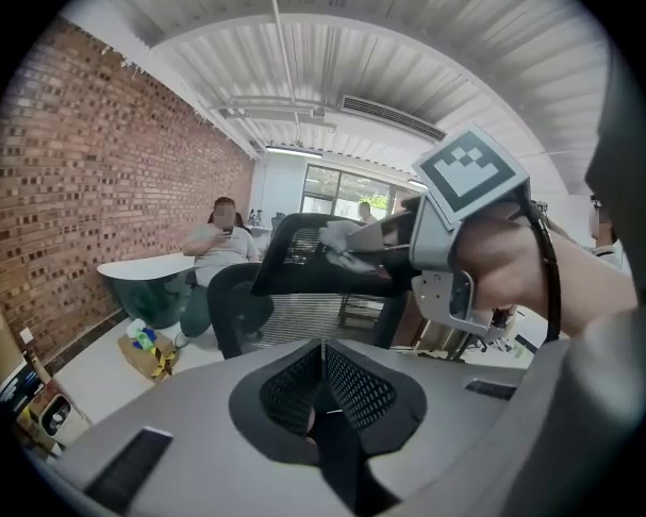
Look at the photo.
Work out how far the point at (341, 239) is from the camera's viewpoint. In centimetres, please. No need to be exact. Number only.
21
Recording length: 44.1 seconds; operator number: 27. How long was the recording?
The recording was 44.1 seconds long.
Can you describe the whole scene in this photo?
This is a wide-angle view of a bright indoor room with a brick wall on the left and windows at the back. A person is seated near a rounded white-topped table, and a dark mesh-backed chair stands in the middle. On the right, a hand reaches in with a device attached near the wrist.
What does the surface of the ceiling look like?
The ceiling is pale and has a ridged, corrugated texture.
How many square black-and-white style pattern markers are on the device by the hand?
There is one square marker visible on the device.
